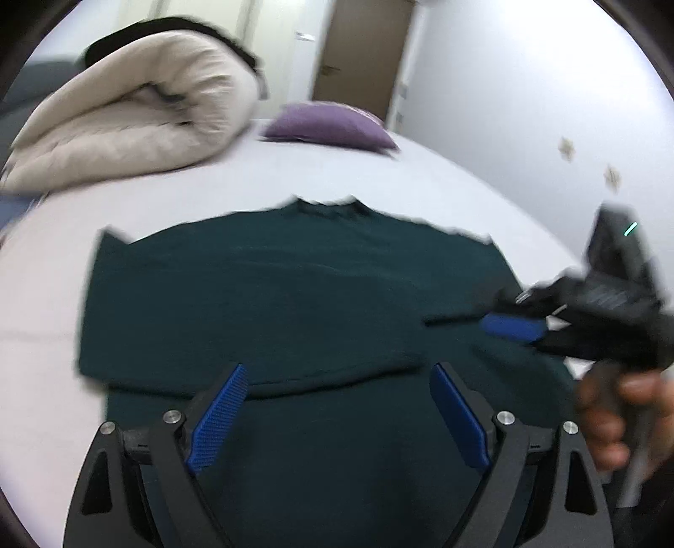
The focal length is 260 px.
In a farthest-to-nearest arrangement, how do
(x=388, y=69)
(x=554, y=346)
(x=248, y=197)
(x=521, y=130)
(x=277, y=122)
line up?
(x=388, y=69) → (x=521, y=130) → (x=277, y=122) → (x=248, y=197) → (x=554, y=346)

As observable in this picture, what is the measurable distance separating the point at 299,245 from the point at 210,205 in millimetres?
172

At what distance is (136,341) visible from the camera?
0.156m

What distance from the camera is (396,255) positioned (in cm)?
30.7

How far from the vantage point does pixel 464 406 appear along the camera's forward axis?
3.09 inches

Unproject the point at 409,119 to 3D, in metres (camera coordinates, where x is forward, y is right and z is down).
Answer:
(2.288, 0.756, -1.780)

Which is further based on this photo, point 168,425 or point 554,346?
point 554,346

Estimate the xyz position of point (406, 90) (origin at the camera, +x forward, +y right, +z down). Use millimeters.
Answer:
(2230, 765, -2191)

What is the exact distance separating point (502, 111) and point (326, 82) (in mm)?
1848

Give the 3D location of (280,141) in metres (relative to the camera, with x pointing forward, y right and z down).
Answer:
(0.637, -0.163, -0.403)

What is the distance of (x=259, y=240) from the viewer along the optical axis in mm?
280

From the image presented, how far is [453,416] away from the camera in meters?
0.085

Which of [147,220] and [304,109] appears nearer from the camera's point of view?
[147,220]

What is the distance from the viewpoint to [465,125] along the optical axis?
1.587 meters

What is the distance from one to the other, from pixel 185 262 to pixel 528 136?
5.991 ft

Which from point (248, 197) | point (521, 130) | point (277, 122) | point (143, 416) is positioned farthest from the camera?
point (521, 130)

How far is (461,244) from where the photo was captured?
36.2 cm

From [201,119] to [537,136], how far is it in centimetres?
170.7

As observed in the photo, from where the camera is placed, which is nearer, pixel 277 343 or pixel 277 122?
pixel 277 343

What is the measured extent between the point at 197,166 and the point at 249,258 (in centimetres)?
35.9

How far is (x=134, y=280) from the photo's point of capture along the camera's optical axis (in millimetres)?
197

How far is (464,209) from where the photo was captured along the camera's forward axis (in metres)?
0.516

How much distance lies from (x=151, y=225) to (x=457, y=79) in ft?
7.999
